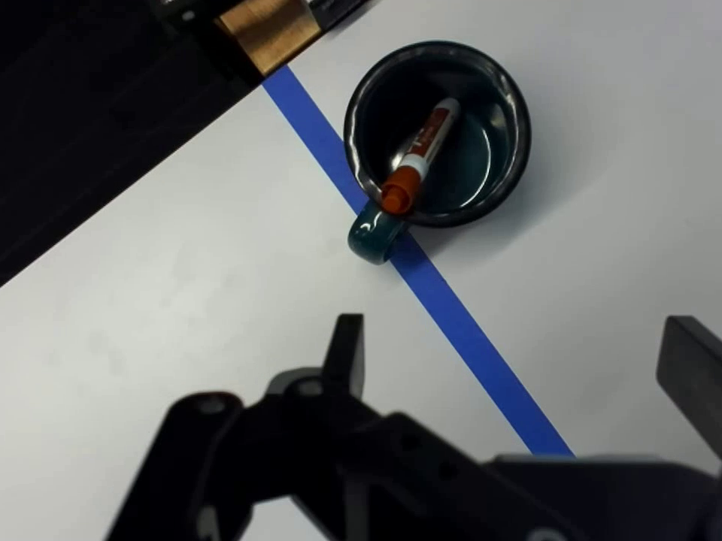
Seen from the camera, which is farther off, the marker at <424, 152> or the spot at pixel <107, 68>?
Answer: spot at pixel <107, 68>
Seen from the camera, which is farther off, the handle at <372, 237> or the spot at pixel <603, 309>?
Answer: spot at pixel <603, 309>
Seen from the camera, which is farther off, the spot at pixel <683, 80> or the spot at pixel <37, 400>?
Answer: spot at pixel <37, 400>
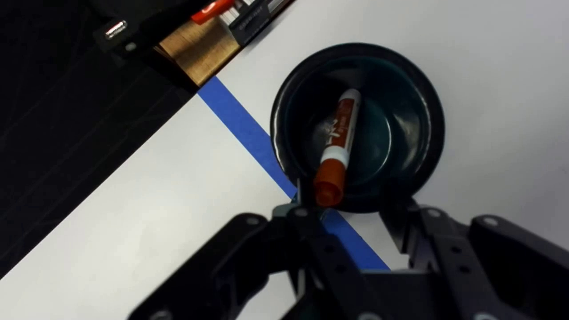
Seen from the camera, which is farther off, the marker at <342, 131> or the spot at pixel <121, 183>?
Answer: spot at pixel <121, 183>
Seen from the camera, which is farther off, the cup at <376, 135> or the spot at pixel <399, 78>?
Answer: cup at <376, 135>
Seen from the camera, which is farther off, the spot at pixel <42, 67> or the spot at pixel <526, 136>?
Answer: spot at pixel <42, 67>
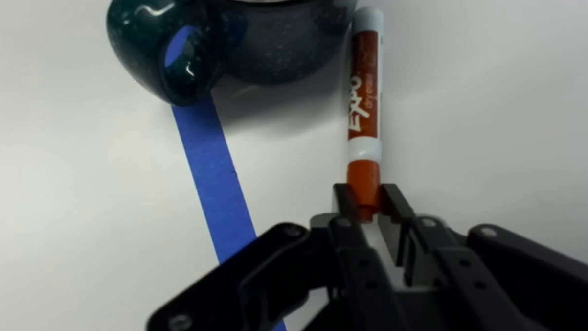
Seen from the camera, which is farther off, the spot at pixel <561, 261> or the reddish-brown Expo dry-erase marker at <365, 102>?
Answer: reddish-brown Expo dry-erase marker at <365, 102>
